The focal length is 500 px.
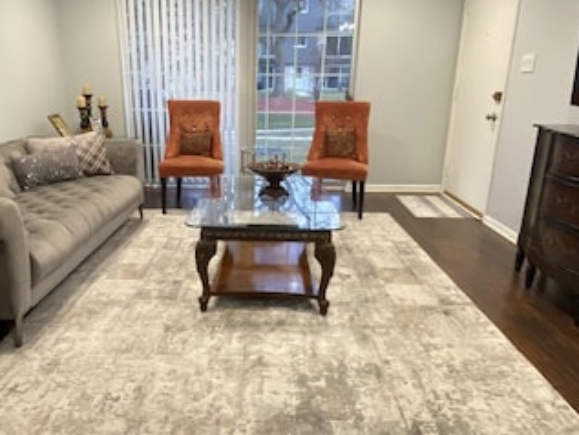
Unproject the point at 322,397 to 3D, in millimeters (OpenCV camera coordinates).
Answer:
(124, 727, 2013)

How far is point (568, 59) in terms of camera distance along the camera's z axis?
134 inches

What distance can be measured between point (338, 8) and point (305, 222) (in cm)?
320

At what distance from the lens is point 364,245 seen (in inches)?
147

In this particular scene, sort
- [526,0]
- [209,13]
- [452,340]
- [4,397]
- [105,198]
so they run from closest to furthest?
[4,397] < [452,340] < [105,198] < [526,0] < [209,13]

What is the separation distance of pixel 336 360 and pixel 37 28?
13.6 ft

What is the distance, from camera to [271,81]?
17.2 ft

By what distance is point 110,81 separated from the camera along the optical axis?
16.8 feet

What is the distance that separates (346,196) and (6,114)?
3233 millimetres

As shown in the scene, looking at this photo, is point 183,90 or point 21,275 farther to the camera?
point 183,90

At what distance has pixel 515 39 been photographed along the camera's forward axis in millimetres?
4083

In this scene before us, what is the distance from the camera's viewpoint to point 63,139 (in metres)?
3.67

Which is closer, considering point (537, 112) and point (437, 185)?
point (537, 112)

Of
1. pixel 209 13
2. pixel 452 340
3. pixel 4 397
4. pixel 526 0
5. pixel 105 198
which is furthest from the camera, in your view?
pixel 209 13

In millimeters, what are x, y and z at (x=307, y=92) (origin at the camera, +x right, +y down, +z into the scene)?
(169, -1319, 5275)

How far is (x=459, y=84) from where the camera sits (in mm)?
5157

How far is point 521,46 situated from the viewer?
13.1ft

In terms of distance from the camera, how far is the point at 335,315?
2679 millimetres

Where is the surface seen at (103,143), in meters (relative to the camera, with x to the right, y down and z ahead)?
(-1.50, -0.59, 3.84)

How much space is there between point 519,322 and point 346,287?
93 cm

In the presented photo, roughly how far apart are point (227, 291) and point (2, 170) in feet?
6.12

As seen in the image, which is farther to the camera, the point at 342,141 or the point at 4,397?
the point at 342,141

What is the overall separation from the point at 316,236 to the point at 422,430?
1.07m
